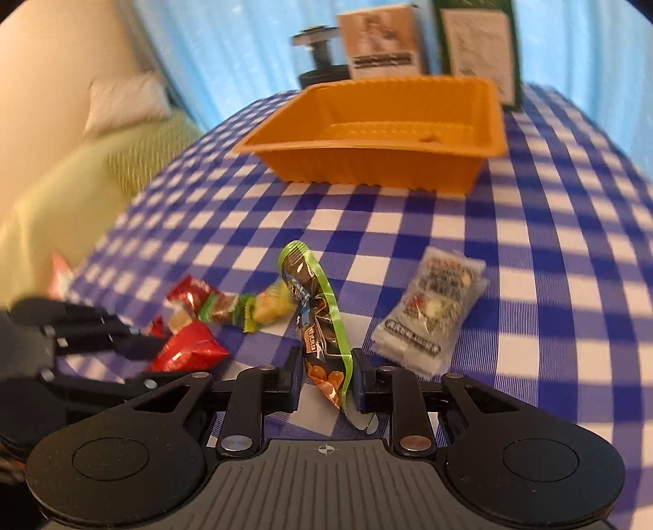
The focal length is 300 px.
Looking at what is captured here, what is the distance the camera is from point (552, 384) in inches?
5.21

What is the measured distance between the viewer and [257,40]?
796 millimetres

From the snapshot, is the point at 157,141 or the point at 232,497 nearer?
the point at 232,497

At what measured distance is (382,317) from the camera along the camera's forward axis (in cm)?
19.8

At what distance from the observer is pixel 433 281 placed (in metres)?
0.179

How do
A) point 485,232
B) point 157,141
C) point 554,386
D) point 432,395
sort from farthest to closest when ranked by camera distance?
point 157,141 → point 485,232 → point 554,386 → point 432,395

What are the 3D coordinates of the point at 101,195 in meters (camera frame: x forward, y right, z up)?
(1.025, -0.975, 0.380)

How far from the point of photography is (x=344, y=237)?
0.258 meters

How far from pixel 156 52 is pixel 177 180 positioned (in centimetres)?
121.8

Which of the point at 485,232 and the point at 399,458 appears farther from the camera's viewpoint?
the point at 485,232

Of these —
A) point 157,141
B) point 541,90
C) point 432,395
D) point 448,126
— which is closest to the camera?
point 432,395

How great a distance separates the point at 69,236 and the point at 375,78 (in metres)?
1.311

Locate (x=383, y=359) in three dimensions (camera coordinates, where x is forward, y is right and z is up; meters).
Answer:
(0.176, 0.034, -0.046)

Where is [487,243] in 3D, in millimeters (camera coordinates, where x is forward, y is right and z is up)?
(213, 126, 31)

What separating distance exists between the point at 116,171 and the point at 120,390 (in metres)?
1.324

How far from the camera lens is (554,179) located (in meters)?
0.239

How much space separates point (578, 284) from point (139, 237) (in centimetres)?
49.8

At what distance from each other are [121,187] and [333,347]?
54.83 inches

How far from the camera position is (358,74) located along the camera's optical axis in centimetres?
47.0

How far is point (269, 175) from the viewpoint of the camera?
37.3 centimetres

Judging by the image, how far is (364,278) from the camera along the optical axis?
0.224m

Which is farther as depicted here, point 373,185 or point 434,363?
point 373,185

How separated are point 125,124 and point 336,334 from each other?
147.8 centimetres
